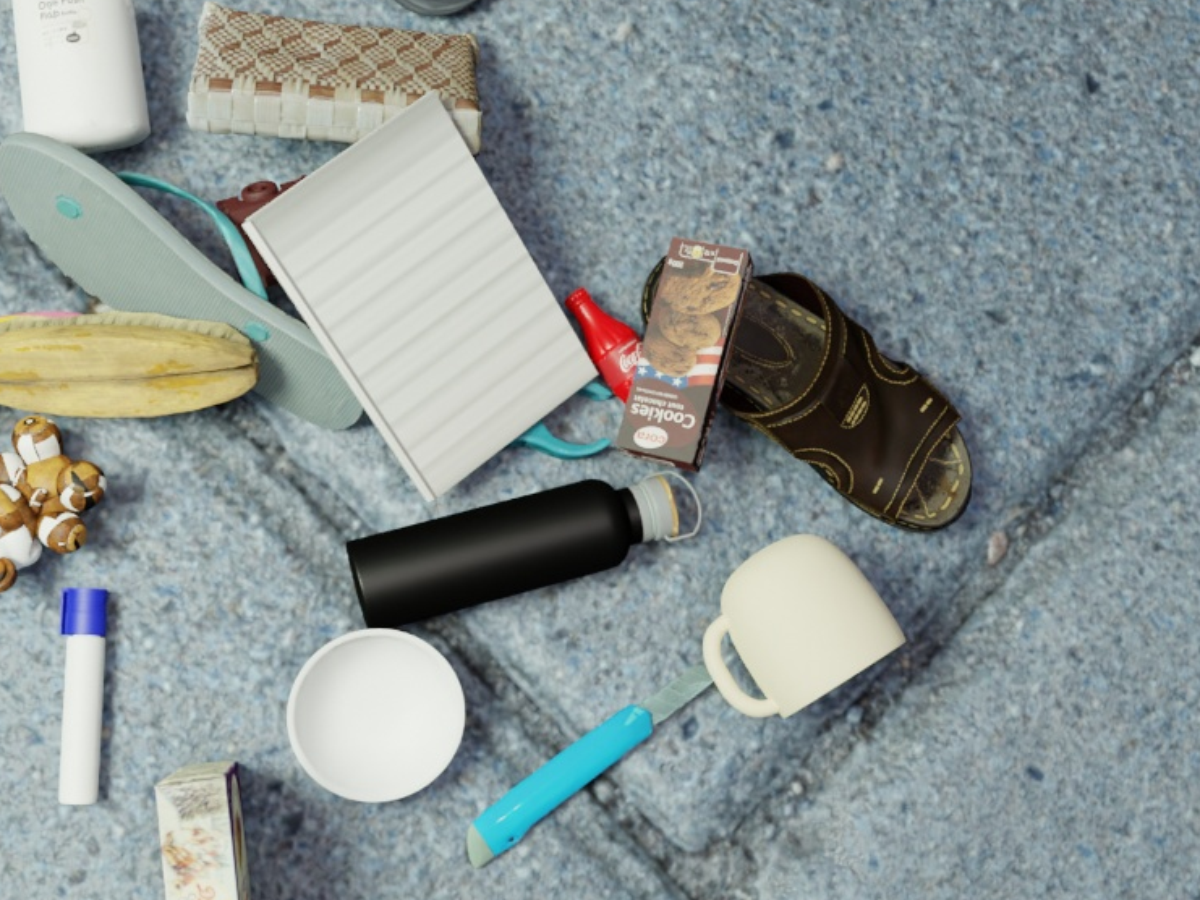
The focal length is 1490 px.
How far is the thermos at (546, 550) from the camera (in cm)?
96.1
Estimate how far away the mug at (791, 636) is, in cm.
96.6
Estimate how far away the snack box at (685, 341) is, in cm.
95.4
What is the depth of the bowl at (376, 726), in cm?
94.4
